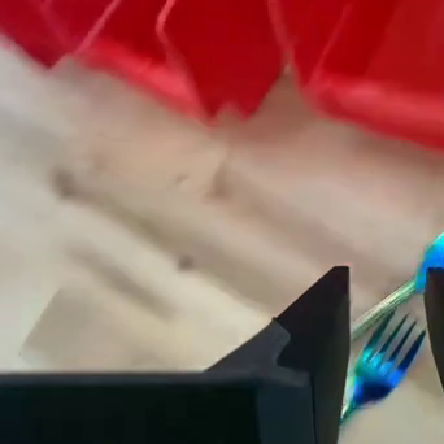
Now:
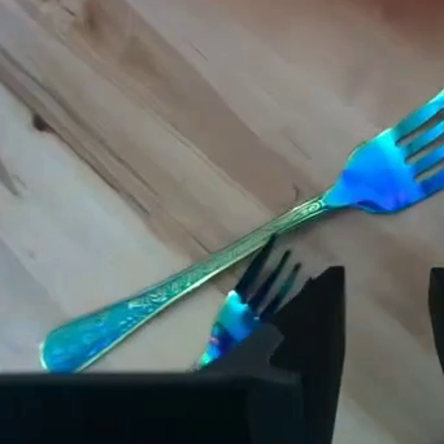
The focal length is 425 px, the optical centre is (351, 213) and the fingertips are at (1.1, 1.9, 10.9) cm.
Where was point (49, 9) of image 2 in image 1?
[184, 187]
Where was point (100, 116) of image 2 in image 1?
[237, 252]
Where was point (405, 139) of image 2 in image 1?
out of view
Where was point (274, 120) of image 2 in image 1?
[367, 239]
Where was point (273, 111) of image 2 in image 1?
[365, 233]
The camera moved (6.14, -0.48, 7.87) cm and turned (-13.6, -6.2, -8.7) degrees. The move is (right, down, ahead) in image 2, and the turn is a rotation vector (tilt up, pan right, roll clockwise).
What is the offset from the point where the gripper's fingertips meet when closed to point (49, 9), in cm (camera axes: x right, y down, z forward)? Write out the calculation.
Match in image 1: (184, 187)
Lens distortion: small
With the camera's turn undone = (184, 187) rotated by (13.6, 6.2, 8.7) degrees = (242, 63)
Parallax in x = 242 - 49 = 193 px
Pixels from centre = 242 - 351 = -109 px
Depth = (focal length * move right - pixels from centre * move ahead) / parallax = (425 * 6.14 - (-109) * 7.87) / 193 = (2609.5 - (-857.83)) / 193 = 3467.33 / 193 = 18.0 cm
Right of the camera = (x - centre x) * depth / focal length = (49 - 351) * 18.0 / 425 = -12.8 cm
Down from the camera = (y - centre y) * depth / focal length = (9 - 213) * 18.0 / 425 = -8.6 cm
Offset = (right, down, depth) - fingertips = (-12.8, -8.6, 18.0) - (1.1, 1.9, 10.9) = (-13.9, -10.5, 7.1) cm
Between the fingers? no
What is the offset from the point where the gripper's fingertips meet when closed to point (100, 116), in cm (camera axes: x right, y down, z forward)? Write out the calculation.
Match in image 1: (237, 252)
Lens distortion: small
With the camera's turn undone = (237, 252) rotated by (13.6, 6.2, 8.7) degrees = (287, 137)
Parallax in x = 287 - 100 = 187 px
Pixels from centre = 287 - 351 = -64 px
Depth = (focal length * move right - pixels from centre * move ahead) / parallax = (425 * 6.14 - (-64) * 7.87) / 187 = (2609.5 - (-503.68)) / 187 = 3113.18 / 187 = 16.6 cm
Right of the camera = (x - centre x) * depth / focal length = (100 - 351) * 16.6 / 425 = -9.8 cm
Down from the camera = (y - centre y) * depth / focal length = (116 - 213) * 16.6 / 425 = -3.8 cm
Offset = (right, down, depth) - fingertips = (-9.8, -3.8, 16.6) - (1.1, 1.9, 10.9) = (-10.9, -5.7, 5.7) cm
Between the fingers? no
